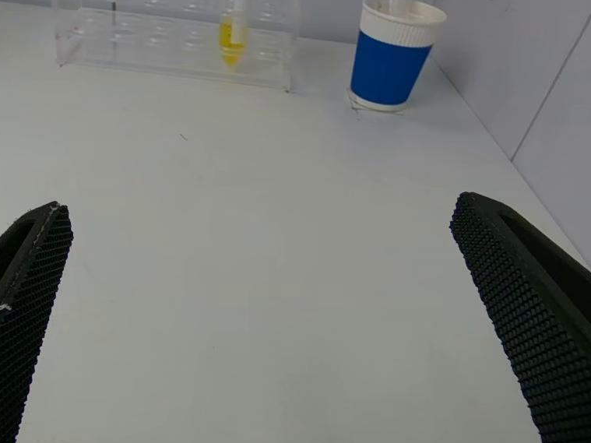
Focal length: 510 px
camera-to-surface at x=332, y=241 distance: 34.5 cm.
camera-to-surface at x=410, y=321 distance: 30.0 cm.
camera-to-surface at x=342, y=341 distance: 27.7 cm.
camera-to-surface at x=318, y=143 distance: 44.8 cm.
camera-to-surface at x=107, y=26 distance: 57.7 cm.
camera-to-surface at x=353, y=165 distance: 42.9 cm.
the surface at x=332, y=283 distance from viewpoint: 31.2 cm.
